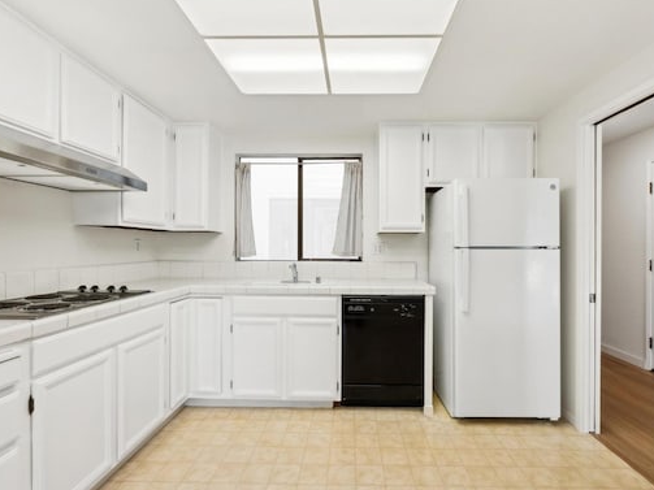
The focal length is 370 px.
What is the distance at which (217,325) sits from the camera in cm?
289

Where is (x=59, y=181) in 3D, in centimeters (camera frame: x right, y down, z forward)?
(-151, -36, 216)

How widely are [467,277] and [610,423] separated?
4.79 feet

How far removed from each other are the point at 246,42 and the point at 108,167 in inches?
43.9

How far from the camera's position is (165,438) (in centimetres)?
246

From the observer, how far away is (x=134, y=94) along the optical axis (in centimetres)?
264

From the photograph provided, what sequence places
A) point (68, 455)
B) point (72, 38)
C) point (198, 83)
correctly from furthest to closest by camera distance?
1. point (198, 83)
2. point (72, 38)
3. point (68, 455)

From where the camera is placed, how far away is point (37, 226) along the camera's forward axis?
2247 mm

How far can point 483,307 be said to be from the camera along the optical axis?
2.55 meters

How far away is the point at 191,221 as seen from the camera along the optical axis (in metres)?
3.25

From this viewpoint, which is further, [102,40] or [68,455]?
[102,40]

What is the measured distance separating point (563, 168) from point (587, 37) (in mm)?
1072

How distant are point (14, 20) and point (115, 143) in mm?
797

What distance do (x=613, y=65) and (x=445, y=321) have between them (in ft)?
6.33

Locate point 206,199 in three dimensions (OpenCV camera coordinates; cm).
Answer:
(-104, -39, 326)

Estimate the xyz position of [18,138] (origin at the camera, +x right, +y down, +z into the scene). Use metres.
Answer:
(-1.31, -0.45, 1.63)

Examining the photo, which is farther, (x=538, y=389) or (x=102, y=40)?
(x=538, y=389)

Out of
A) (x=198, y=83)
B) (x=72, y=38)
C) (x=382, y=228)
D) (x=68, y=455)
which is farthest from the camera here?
(x=382, y=228)

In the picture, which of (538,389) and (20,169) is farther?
(538,389)

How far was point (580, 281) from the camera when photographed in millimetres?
2487

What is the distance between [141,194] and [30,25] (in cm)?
114

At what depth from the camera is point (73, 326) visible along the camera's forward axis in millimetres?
1685

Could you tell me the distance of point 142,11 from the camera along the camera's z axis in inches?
67.2
